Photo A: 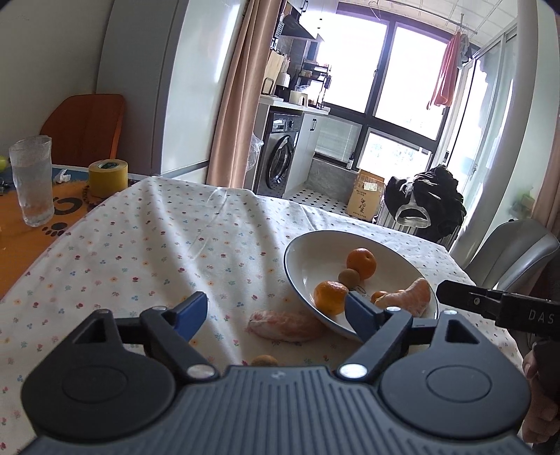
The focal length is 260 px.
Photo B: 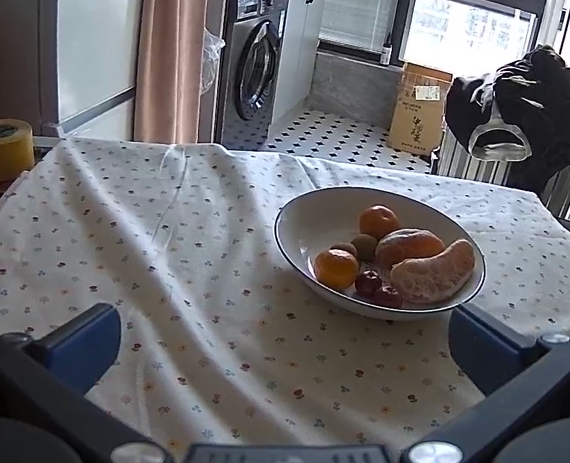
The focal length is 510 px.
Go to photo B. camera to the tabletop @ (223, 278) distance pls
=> 46 cm.
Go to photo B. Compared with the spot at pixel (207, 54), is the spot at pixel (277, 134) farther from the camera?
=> Yes
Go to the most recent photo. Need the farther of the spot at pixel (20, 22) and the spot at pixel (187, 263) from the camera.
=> The spot at pixel (20, 22), by depth.
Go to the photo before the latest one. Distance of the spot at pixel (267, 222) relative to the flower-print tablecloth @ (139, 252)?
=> 20 cm
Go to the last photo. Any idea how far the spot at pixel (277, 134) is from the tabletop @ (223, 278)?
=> My estimate is 224 cm.
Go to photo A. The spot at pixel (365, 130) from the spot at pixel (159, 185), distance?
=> Around 259 cm, point to point.
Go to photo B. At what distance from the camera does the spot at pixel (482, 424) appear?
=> Maybe 7 cm.
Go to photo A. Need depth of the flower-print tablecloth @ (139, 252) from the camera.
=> Depth: 29 cm.
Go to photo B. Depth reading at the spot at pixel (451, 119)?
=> It's about 137 cm away.
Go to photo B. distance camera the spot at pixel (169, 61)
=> About 132 cm.
